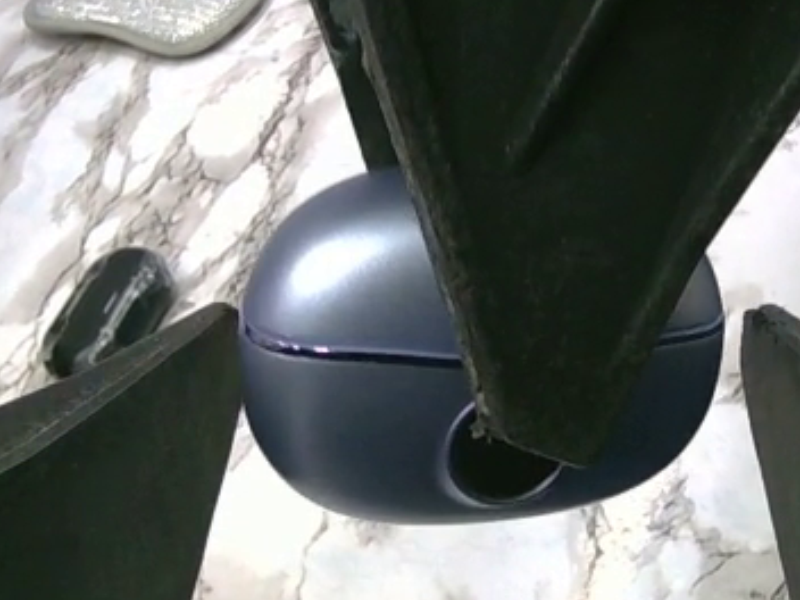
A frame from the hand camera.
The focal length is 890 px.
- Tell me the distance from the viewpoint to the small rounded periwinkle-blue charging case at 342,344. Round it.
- 10 centimetres
